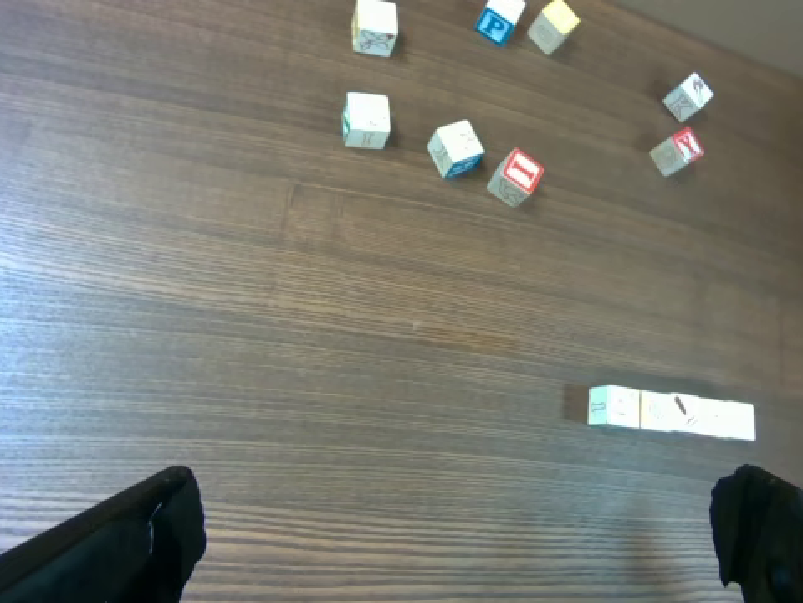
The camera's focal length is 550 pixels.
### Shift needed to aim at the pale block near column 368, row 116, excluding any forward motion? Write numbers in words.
left: three inches, up: one inch

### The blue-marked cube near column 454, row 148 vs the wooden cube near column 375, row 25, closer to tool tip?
the blue-marked cube

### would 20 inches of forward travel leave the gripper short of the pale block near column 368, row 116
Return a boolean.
false

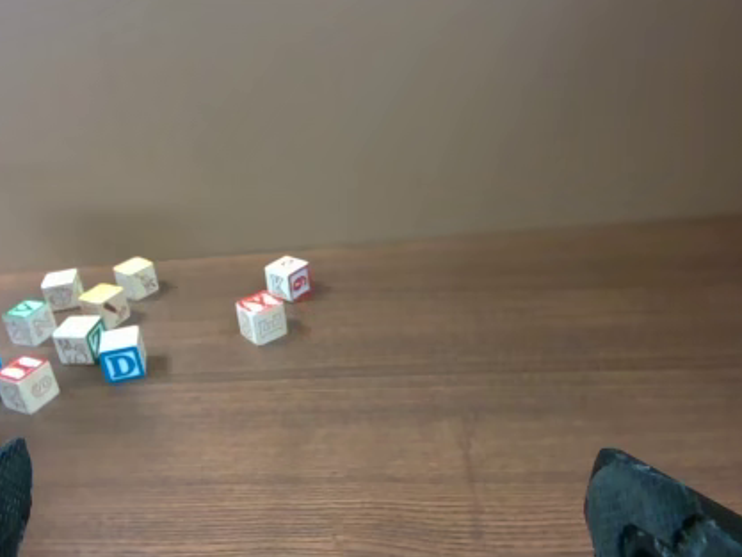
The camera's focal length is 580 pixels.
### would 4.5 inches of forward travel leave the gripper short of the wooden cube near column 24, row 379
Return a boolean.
true

